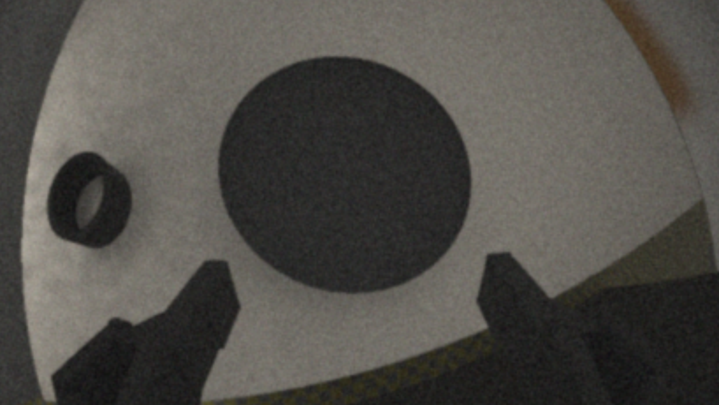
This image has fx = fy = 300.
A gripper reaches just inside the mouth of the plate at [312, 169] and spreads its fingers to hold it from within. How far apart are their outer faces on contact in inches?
about 10.3 in
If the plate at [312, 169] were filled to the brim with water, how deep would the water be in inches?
about 1.2 in
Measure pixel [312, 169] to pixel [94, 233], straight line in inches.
about 9.3 in
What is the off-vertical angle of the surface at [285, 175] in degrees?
about 90 deg
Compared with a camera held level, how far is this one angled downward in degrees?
about 69 deg
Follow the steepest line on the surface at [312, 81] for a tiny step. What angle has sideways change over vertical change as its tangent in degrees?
about 62 deg
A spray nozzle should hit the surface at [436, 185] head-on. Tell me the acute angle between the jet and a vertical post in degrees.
about 21 deg
